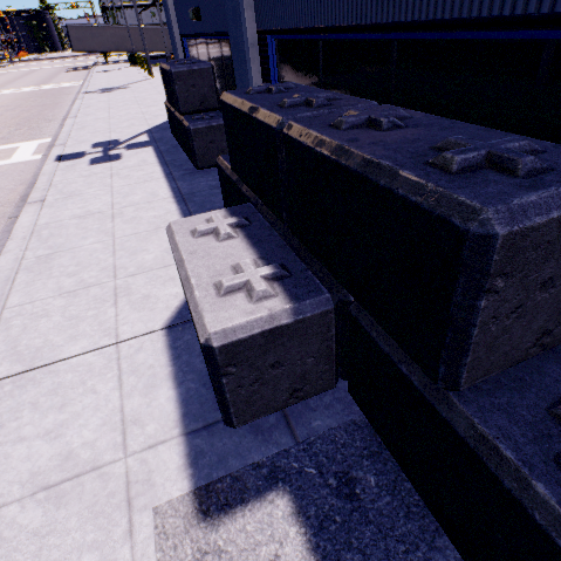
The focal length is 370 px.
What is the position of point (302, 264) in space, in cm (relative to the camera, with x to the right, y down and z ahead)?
(18, -14, 298)

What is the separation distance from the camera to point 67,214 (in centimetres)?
682

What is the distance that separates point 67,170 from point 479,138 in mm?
9662

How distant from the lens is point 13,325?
430 centimetres

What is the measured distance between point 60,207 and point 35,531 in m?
5.98

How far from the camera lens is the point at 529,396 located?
5.96ft

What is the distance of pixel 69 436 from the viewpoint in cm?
314

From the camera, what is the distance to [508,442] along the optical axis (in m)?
1.65

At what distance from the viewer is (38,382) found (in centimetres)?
358

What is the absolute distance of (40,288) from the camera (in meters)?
4.87

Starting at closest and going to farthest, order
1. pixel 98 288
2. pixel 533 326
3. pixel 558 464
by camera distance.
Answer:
1. pixel 558 464
2. pixel 533 326
3. pixel 98 288

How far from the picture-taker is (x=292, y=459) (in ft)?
9.38

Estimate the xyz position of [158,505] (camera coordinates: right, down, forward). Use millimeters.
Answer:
(-840, 1555, 2695)

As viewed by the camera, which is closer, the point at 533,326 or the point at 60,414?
the point at 533,326

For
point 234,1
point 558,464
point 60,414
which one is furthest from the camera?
point 234,1

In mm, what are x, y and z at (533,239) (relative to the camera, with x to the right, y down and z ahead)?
(973, -159, 1401)

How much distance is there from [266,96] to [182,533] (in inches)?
149

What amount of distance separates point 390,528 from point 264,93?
4.02 m

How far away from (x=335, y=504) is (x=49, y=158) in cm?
1104

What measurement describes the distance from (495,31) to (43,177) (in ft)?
31.0

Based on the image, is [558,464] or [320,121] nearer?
[558,464]

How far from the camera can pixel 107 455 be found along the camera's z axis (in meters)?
3.00

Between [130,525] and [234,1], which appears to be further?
[234,1]
